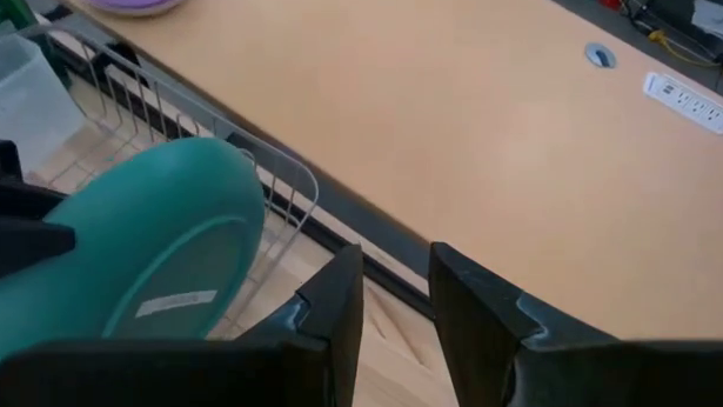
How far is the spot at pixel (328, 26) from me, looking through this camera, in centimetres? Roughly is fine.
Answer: Roughly 68 centimetres.
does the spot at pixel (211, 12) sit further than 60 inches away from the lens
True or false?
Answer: False
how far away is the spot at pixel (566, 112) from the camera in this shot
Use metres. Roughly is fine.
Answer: Its depth is about 0.72 metres.
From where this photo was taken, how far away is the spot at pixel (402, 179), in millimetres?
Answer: 578 millimetres or so.
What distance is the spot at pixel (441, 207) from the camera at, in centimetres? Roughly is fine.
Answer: It's 57 centimetres away.
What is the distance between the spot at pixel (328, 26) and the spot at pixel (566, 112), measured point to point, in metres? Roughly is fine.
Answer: Around 0.47 metres.
